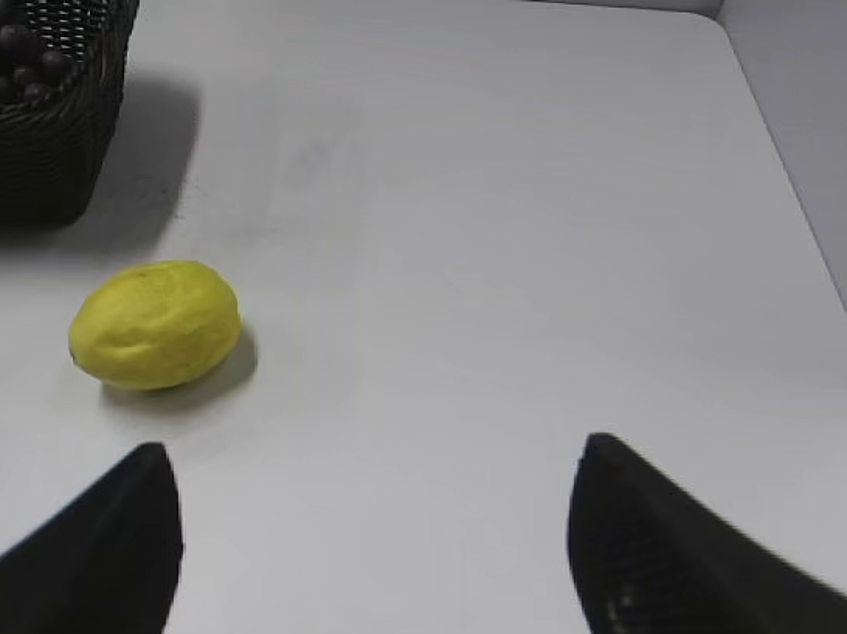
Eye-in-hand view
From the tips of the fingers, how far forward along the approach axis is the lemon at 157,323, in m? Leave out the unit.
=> 0.234
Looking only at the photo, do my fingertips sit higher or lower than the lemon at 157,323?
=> lower
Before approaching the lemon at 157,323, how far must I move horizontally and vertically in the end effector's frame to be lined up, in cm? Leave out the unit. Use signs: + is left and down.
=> (10.1, 6.6)
